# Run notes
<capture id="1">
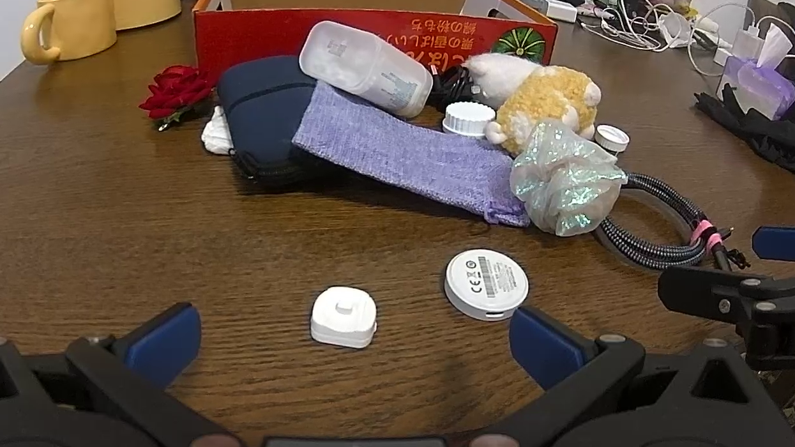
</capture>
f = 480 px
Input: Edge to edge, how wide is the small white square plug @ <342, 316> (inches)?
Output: Approx. 1.1 in
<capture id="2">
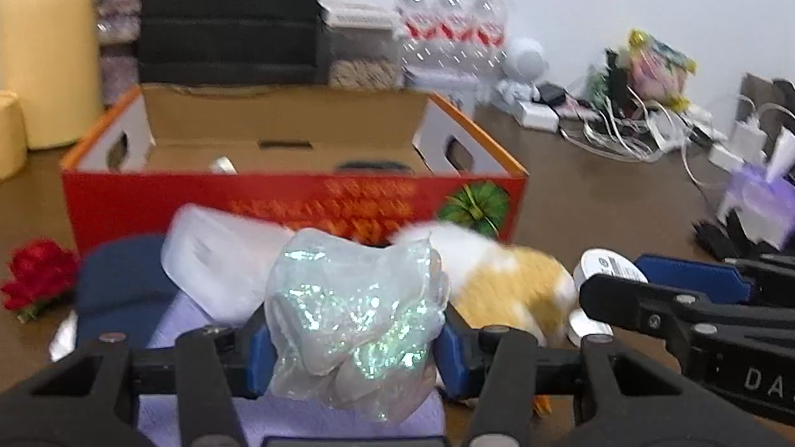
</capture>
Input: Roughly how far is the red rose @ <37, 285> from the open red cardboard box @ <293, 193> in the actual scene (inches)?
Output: Approx. 6.8 in
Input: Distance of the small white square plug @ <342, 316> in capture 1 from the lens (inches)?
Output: Approx. 7.7 in
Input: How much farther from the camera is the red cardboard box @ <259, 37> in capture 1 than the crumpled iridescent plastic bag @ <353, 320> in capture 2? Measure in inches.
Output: 9.7 in
